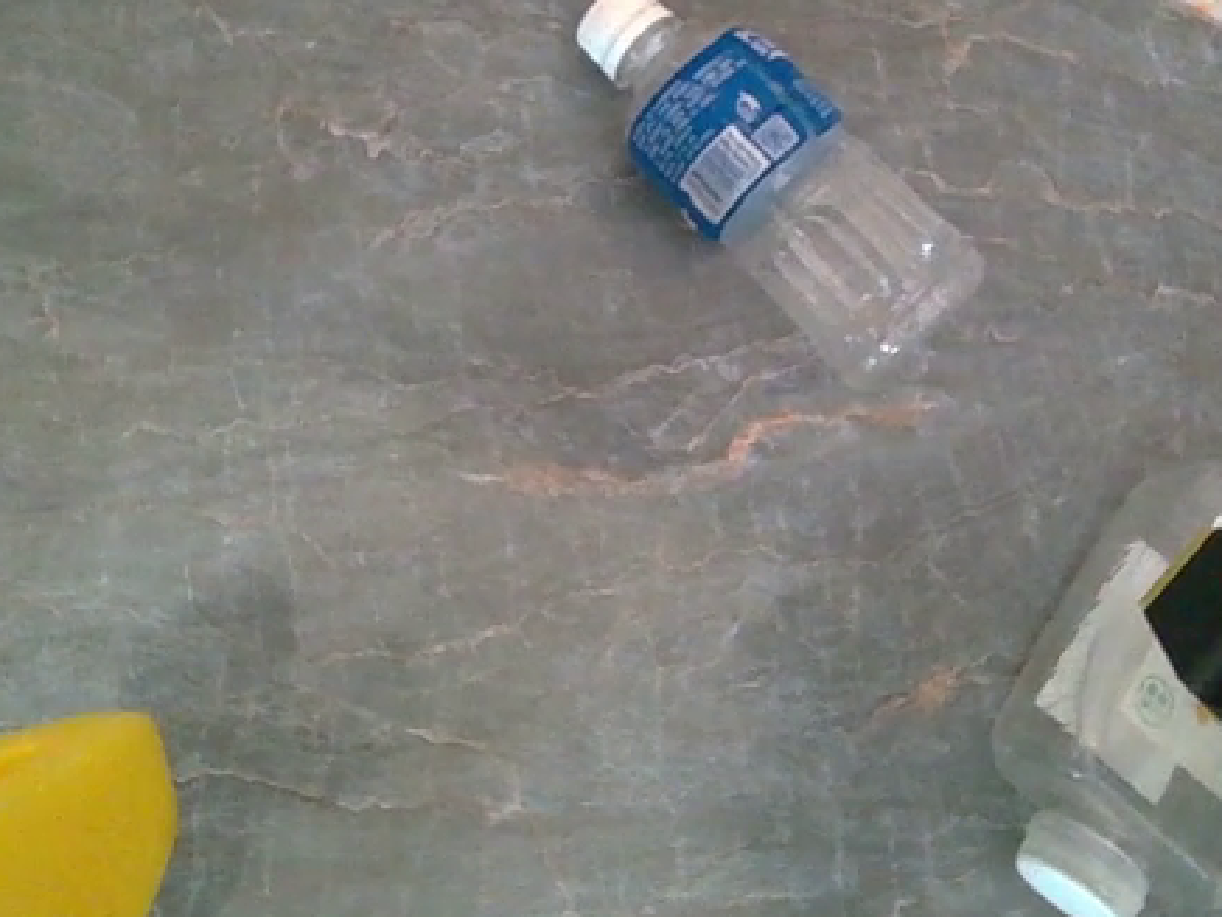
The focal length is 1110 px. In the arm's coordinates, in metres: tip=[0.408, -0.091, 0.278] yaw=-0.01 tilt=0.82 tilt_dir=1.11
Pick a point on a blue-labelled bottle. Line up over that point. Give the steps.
Blue-labelled bottle: at (772, 178)
Where the gripper would land: (342, 671)
Offset right in the picture ≈ 0.114 m
Offset up in the picture ≈ 0.150 m
Picture right, in the arm's axes = (cos(yaw), sin(yaw)) = (cos(-0.01), sin(-0.01)) = (1.000, -0.010)
Picture up, in the arm's axes = (-sin(yaw), cos(yaw)) = (0.010, 1.000)
Move = offset right × picture right + offset up × picture up = 0.114 × (1.000, -0.010) + 0.150 × (0.010, 1.000) = (0.116, 0.149) m
Goal = tip + move = (0.408, -0.091) + (0.116, 0.149) = (0.524, 0.058) m
Distance to move = √(0.116² + 0.149²) = 0.189 m
Lined up before the move (within 0.02 m)? 0.189 ≥ 0.02, so no
